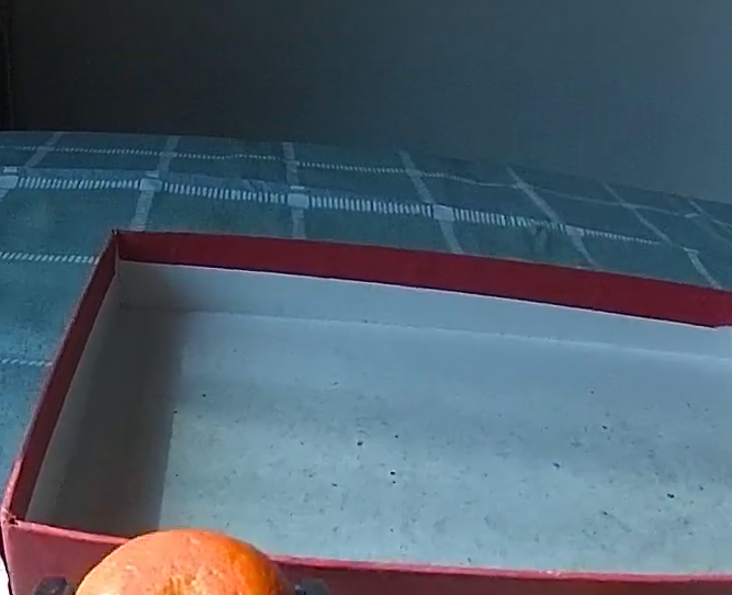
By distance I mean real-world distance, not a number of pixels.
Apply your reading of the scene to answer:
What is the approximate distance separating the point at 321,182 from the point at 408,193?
60 millimetres

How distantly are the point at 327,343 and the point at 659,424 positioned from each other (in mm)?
144

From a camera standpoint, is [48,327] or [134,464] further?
[48,327]

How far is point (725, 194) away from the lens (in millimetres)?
1145

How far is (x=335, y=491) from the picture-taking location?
0.251 m

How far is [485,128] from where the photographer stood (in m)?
1.198

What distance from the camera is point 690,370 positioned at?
0.374m

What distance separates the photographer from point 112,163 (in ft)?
1.791

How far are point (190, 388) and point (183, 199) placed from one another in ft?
0.712

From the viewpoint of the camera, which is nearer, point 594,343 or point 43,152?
point 594,343

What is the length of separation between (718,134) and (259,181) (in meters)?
0.869

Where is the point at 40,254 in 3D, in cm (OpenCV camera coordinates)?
(-16.1, -2.4, 38.7)

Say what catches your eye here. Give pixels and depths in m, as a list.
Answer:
- red box [483,584]: 0.184 m

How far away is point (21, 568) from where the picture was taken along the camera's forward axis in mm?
173

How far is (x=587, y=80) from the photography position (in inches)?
44.95

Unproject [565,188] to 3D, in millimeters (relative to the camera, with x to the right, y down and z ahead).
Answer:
(163, -89, 645)

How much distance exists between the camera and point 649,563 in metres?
0.247

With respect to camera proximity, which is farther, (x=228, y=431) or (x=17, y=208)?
(x=17, y=208)
